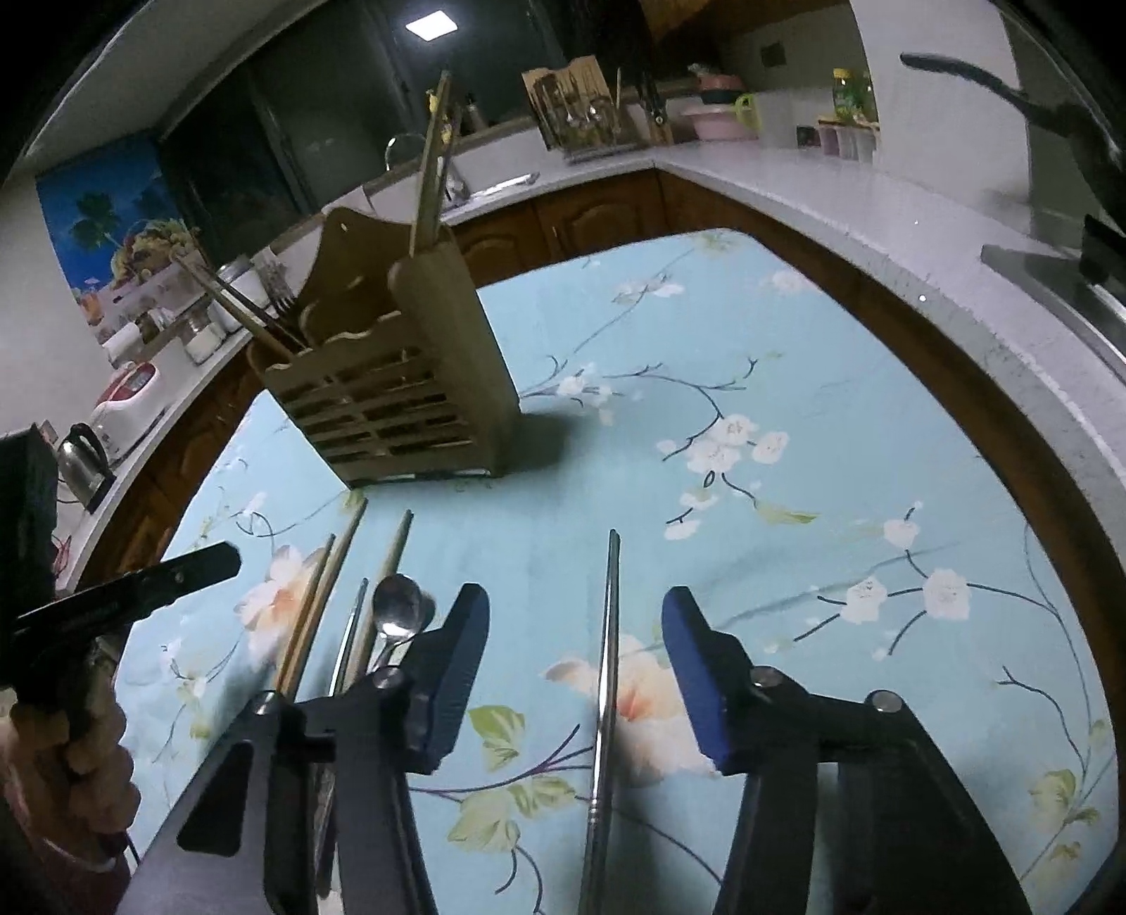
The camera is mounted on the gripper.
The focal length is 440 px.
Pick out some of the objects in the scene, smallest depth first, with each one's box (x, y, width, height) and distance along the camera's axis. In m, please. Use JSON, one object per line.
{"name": "wooden chopstick", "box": [409, 70, 47, 188], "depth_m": 0.170}
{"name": "wooden chopstick", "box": [344, 510, 70, 180], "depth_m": 0.197}
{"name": "metal spoon", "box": [370, 574, 64, 96], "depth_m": 0.201}
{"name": "wooden chopstick", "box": [276, 497, 92, 203], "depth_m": 0.206}
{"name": "brown utensil holder", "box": [248, 77, 271, 410], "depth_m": 0.216}

